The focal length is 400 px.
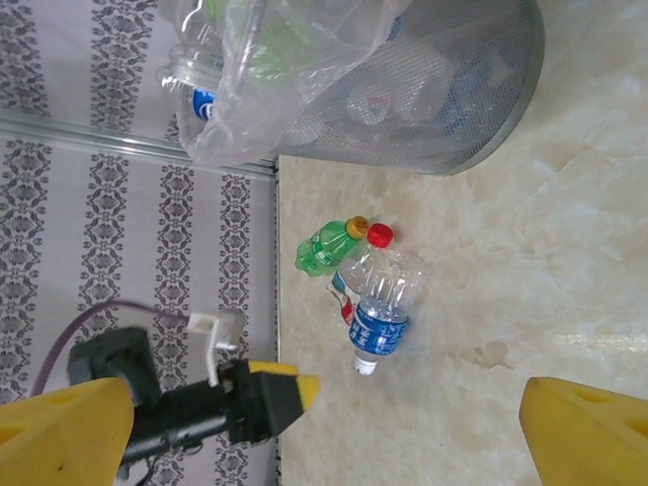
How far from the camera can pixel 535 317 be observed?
1.172 feet

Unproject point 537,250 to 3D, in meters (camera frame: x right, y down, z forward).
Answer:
(0.193, 0.003, 0.360)

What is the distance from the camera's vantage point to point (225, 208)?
0.920 metres

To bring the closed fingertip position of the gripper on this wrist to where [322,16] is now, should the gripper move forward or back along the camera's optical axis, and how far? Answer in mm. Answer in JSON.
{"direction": "forward", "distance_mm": 135}

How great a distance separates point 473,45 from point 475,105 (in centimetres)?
5.2

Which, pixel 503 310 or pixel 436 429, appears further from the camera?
pixel 436 429

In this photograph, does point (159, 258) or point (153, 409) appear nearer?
point (153, 409)

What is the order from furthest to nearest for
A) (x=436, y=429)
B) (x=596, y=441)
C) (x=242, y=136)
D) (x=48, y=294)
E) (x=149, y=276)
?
(x=149, y=276) → (x=48, y=294) → (x=436, y=429) → (x=242, y=136) → (x=596, y=441)

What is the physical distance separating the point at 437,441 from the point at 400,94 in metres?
0.370

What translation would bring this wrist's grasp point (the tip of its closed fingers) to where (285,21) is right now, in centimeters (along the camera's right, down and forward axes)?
(-2.3, -16.3, 13.0)

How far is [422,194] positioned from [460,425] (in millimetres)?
265

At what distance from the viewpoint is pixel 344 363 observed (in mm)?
617

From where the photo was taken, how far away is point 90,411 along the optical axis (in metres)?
0.078

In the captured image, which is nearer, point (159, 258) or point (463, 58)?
point (463, 58)

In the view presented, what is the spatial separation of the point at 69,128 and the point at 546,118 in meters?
0.805

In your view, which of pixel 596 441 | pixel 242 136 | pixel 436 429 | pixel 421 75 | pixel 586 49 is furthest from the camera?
pixel 436 429

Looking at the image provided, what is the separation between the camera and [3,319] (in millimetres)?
683

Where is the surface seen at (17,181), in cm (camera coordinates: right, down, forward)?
(-56.2, -12.0, 72.3)

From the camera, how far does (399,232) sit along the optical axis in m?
0.526

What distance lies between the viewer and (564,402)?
7.8 centimetres

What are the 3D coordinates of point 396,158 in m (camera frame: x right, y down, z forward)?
(0.071, -0.087, 0.392)

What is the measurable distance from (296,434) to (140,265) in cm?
45.4

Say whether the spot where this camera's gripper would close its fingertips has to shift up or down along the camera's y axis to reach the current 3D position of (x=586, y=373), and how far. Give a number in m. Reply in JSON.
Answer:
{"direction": "down", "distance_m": 0.066}

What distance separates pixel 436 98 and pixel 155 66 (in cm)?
47.7

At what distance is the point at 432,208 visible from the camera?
0.477m

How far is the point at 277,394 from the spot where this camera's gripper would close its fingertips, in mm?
298

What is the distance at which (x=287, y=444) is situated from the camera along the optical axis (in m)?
0.769
